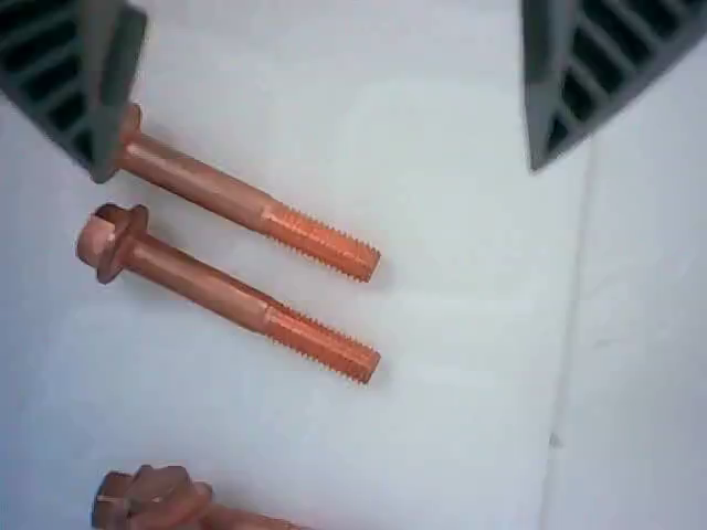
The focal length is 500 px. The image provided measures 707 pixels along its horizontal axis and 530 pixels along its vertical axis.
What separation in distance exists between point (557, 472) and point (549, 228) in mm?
113

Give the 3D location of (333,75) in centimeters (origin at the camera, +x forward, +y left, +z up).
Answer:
(23.2, 0.4, 8.4)

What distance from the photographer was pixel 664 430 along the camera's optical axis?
236 mm

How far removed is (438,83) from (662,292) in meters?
0.145

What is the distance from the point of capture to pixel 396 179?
9.30 inches

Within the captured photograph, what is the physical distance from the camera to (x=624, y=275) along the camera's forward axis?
23.9cm

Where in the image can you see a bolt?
[244,209]

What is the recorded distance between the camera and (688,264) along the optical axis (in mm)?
239

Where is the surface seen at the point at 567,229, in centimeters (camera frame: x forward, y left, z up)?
(24.0, -10.7, 1.4)

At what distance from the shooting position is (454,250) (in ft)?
0.775

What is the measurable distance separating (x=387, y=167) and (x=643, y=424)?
170mm

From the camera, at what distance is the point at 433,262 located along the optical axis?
235 mm

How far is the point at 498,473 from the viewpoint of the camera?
23.1 cm

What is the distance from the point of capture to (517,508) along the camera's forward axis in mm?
231

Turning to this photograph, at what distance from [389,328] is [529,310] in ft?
0.219
